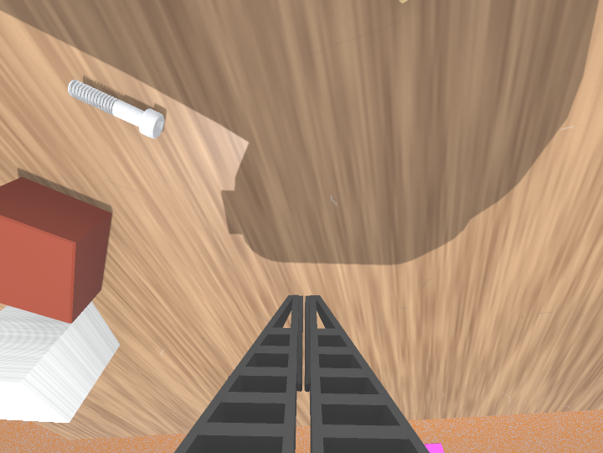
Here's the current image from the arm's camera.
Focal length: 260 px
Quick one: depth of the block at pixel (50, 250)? About 10.2 centimetres.
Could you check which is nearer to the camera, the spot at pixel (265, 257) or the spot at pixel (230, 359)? Pretty sure it's the spot at pixel (265, 257).
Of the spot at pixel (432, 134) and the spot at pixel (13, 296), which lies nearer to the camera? Going with the spot at pixel (432, 134).
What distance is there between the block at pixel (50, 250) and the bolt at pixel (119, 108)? 6.4 centimetres or so.
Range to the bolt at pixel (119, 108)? Approximately 8.7 centimetres.
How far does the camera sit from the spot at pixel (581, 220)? The camera is 11.3 centimetres from the spot at pixel (581, 220).
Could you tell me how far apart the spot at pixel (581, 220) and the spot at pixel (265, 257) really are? The distance is about 14.3 centimetres.
